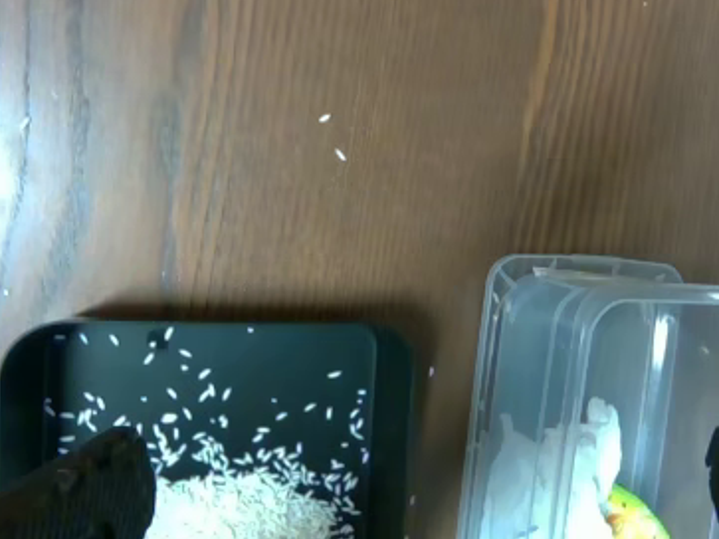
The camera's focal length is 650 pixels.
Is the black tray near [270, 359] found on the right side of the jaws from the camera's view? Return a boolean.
False
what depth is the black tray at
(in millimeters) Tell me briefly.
Depth: 348 millimeters.
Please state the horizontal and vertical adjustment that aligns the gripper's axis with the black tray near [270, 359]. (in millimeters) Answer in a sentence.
Shift 84 millimeters to the left and 143 millimeters down.
